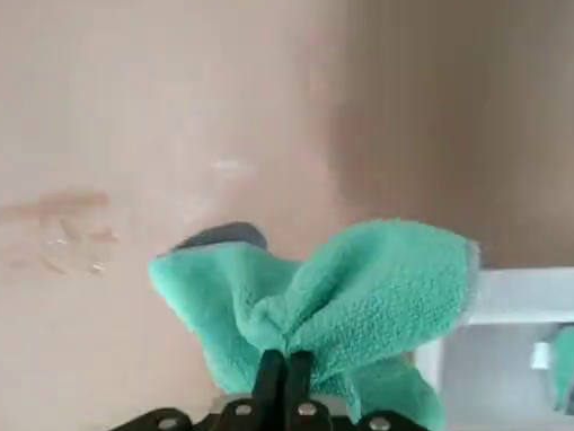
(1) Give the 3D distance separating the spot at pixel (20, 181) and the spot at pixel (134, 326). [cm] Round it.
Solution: 18 cm.
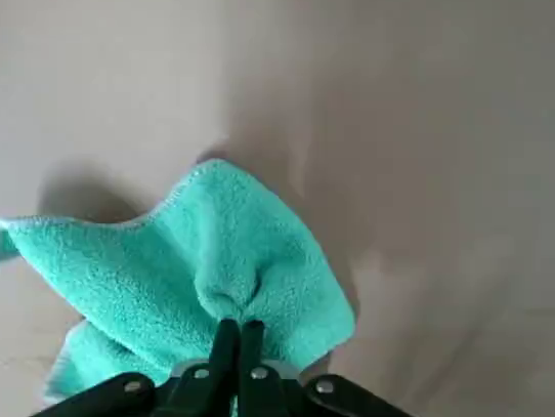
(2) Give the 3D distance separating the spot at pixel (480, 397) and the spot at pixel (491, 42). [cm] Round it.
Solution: 16 cm.
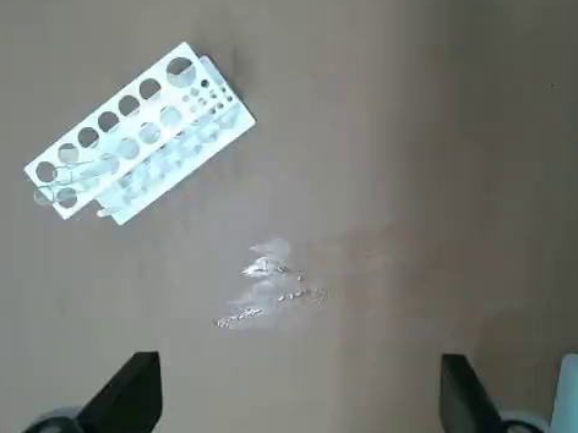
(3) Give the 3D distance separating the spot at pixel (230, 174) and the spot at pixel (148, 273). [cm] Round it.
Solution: 17 cm.
